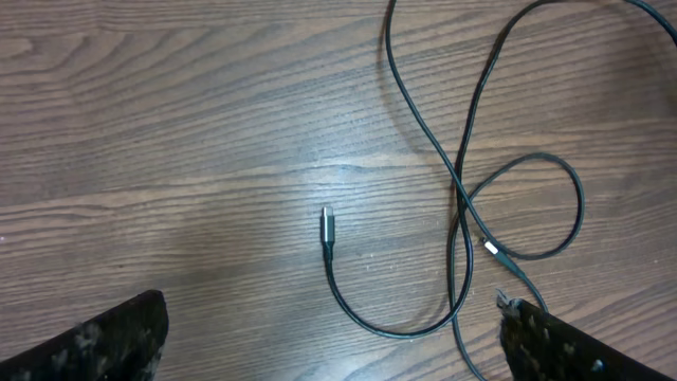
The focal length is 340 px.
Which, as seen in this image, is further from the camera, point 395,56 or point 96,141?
point 395,56

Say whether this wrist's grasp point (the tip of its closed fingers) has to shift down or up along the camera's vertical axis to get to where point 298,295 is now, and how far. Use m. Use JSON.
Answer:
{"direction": "down", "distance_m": 0.052}

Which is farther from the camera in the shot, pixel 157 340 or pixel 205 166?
pixel 205 166

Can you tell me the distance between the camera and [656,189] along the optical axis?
339mm

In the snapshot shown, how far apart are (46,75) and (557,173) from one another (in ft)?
1.452

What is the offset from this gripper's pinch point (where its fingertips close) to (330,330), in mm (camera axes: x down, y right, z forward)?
(81, -6, 187)

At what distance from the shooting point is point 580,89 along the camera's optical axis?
33.3cm

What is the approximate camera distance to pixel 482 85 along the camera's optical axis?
31.4 centimetres

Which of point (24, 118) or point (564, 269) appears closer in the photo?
point (24, 118)

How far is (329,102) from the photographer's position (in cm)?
29.4

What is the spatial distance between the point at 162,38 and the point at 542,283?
15.44 inches

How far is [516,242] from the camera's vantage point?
0.312 m

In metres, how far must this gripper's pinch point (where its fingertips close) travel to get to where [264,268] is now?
0.194

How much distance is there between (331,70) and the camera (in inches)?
11.65

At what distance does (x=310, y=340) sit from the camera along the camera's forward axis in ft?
0.917

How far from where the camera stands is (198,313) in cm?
26.8

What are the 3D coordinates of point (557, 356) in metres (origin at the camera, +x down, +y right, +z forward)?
(0.035, 0.047, 0.073)

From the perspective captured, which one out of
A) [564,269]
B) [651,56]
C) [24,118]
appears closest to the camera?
[24,118]

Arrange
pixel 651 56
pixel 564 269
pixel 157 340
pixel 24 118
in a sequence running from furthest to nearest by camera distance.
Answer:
1. pixel 651 56
2. pixel 564 269
3. pixel 24 118
4. pixel 157 340

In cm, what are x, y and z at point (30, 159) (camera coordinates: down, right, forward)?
(-2.4, -23.3, 25.6)

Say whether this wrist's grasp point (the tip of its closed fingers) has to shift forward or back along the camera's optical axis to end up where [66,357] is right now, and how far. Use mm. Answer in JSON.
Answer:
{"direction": "back", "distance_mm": 35}

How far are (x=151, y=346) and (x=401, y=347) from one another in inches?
9.66

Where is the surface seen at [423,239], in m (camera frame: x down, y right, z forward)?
(0.042, 0.073, 0.299)

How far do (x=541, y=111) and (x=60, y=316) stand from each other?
0.439 metres

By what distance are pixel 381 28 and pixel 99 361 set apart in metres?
0.309

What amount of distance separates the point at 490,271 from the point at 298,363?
184 mm

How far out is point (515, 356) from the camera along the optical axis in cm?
8.9
